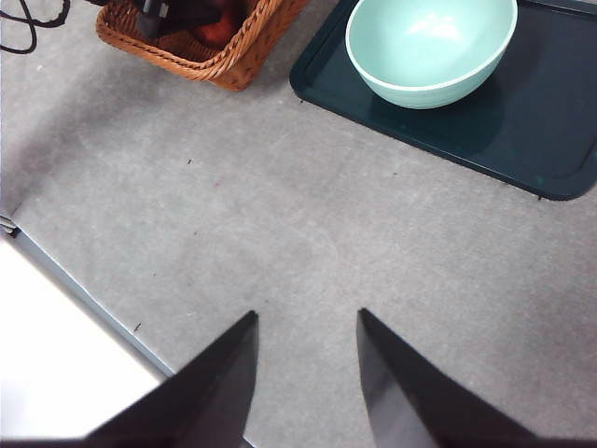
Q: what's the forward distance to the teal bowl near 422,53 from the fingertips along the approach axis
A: It's 28.8 centimeters.
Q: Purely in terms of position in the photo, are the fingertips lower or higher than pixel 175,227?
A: The fingertips are lower in the photo.
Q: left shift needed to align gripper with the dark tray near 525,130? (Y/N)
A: N.
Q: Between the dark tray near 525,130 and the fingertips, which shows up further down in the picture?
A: In the picture, the fingertips appear further down.
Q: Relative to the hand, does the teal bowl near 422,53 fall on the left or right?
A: For the teal bowl near 422,53, it's right.
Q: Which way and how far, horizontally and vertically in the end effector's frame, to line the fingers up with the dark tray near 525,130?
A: Shift 16.3 centimeters right and 2.3 centimeters up.
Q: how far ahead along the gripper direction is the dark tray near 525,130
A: I'd say 21.4 centimeters.
